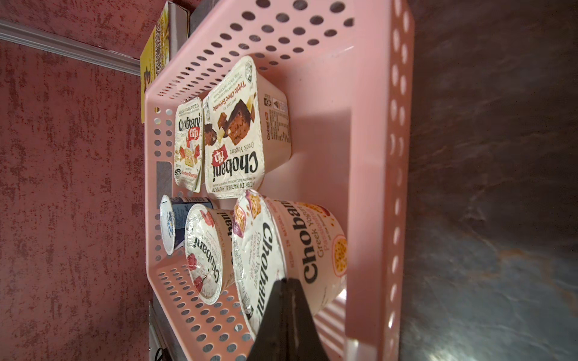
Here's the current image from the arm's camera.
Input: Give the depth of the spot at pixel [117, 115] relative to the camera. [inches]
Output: Approximately 24.2 inches.
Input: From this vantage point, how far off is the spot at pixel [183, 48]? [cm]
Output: It's 17.0 centimeters away.
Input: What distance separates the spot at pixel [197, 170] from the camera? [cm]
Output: The camera is 24.5 centimeters from the spot at pixel [197, 170].
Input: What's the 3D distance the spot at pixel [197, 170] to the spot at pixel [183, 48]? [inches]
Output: 4.8 inches or so.
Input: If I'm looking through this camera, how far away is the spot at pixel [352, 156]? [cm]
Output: Estimated at 6.4 centimeters.
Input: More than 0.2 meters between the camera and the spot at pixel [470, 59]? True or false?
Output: False.
